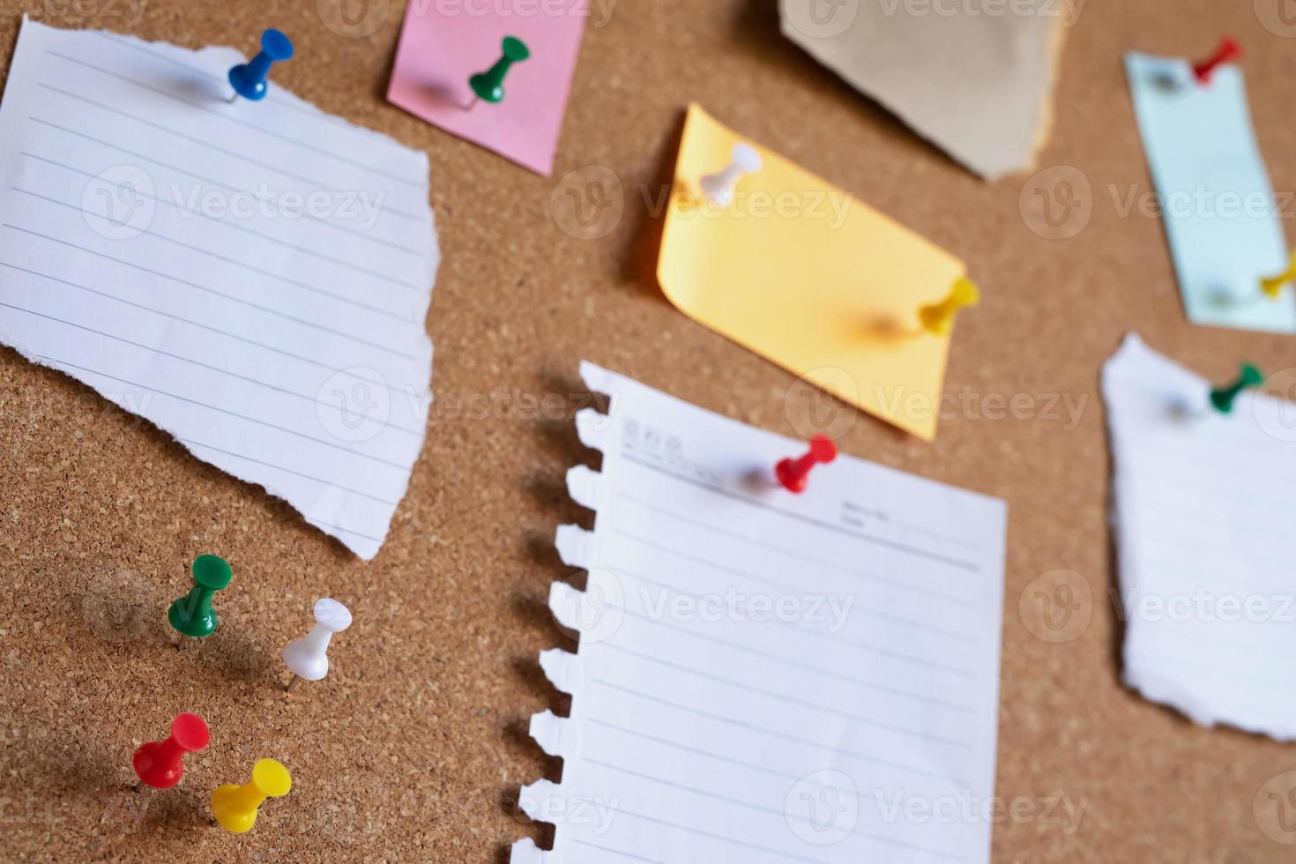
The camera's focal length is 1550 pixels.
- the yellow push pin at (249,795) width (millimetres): 8
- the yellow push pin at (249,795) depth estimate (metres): 0.28
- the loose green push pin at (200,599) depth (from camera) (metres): 0.28
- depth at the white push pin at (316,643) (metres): 0.29
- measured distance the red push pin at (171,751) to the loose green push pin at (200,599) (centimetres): 3
